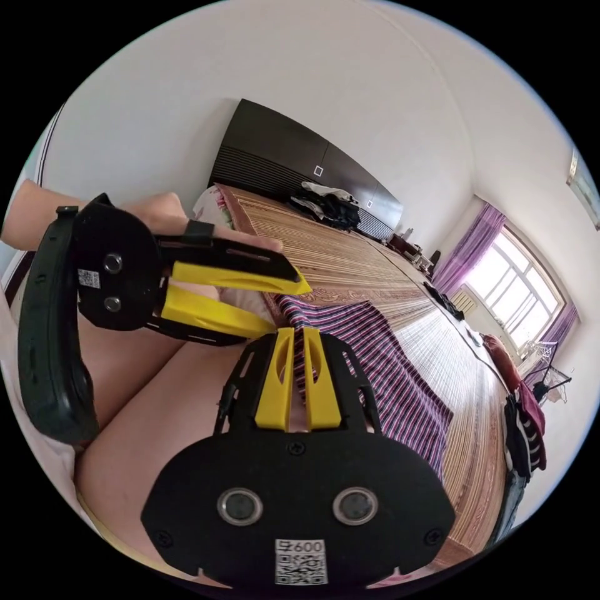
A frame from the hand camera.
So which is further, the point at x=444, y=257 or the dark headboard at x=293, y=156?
point at x=444, y=257
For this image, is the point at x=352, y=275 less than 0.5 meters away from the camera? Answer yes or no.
no
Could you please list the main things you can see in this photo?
I can see two black grippers with yellow fingers, a striped garment, a bed with a dark headboard, piles of clothes, and a window with purple curtains.
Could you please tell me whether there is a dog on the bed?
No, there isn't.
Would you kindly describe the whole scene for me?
This is a fisheye view of a bright bedroom, with a bed that has a woven-looking mat and a dark headboard. Two black grippers with yellow fingers are close to a striped piece of fabric at the edge of the bed. Clothes lie in several places, and daylight comes in through a window.
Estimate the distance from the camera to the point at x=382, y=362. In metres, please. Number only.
0.39
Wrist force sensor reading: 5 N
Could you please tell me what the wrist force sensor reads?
It reads 5 N.
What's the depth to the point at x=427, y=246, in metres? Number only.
4.41
